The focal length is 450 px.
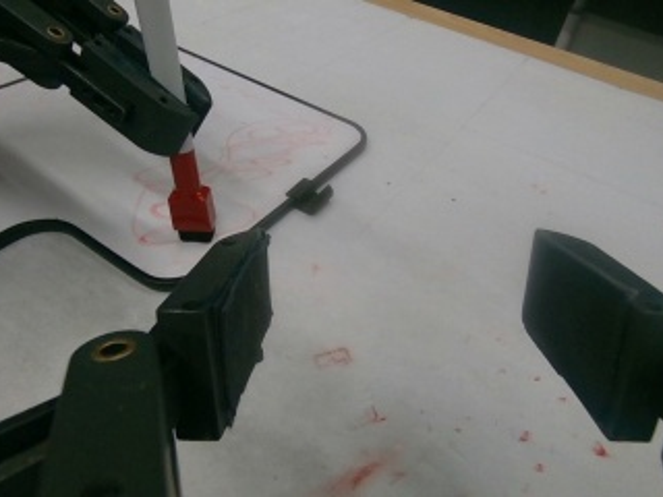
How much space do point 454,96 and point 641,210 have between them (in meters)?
0.149

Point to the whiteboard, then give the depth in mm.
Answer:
[266,125], 277 mm

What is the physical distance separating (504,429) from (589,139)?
0.230 metres

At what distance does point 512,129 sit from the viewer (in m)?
0.300

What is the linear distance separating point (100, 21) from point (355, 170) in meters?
0.136

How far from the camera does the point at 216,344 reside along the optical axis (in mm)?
74

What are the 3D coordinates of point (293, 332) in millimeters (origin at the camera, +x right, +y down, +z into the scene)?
(-15, 34, 182)

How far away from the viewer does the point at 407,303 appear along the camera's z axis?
0.195 meters

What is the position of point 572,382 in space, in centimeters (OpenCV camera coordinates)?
(4.7, 2.6, 8.5)

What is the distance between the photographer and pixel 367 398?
0.164 metres

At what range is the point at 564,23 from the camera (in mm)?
1429

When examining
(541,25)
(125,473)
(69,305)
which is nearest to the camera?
(125,473)

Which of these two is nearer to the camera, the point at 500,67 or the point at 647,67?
the point at 500,67

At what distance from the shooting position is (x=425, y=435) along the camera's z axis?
0.155m

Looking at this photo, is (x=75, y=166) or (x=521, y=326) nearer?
(x=521, y=326)

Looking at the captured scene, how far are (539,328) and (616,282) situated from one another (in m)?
0.024

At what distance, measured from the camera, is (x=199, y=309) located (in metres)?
0.072

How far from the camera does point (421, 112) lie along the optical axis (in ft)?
1.005
